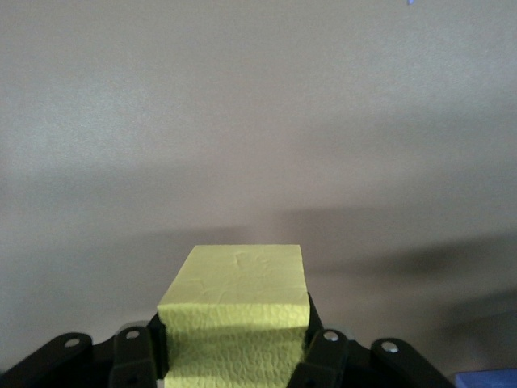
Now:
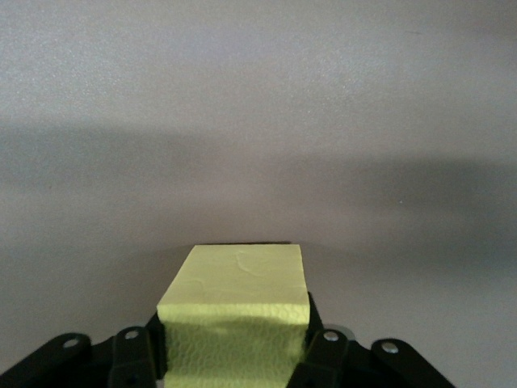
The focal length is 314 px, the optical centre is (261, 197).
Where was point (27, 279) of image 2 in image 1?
[408, 281]
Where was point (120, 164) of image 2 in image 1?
[465, 197]
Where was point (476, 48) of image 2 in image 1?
out of view
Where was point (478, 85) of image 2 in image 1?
out of view
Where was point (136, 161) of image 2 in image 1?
[475, 192]
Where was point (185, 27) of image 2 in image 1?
[504, 103]
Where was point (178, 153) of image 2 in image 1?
[502, 182]
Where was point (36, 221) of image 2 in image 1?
[414, 243]
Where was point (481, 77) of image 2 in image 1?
out of view
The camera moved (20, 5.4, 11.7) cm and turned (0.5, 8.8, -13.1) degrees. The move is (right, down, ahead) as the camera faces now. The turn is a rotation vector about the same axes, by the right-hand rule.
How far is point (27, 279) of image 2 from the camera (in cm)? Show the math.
Match in image 1: (408, 281)
Lens distortion: small
With the camera's turn undone = (408, 281) rotated by (-0.5, -8.8, 13.1) degrees = (332, 304)
Shift in x = 332 - 27 = 305 px
Pixels from centre = 332 - 261 = 71 px
Depth = (focal length * move right - pixels from centre * move ahead) / shift = (314 * 20 - 71 * 11.7) / 305 = (6280 - 830.7) / 305 = 5449.3 / 305 = 17.9 cm
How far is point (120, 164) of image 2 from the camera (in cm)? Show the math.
Match in image 1: (465, 197)
Lens distortion: small
With the camera's turn undone = (465, 197) rotated by (-0.5, -8.8, 13.1) degrees = (398, 237)
Shift in x = 398 - 120 = 278 px
Pixels from centre = 398 - 261 = 137 px
Depth = (focal length * move right - pixels from centre * move ahead) / shift = (314 * 20 - 137 * 11.7) / 278 = (6280 - 1602.9) / 278 = 4677.1 / 278 = 16.8 cm
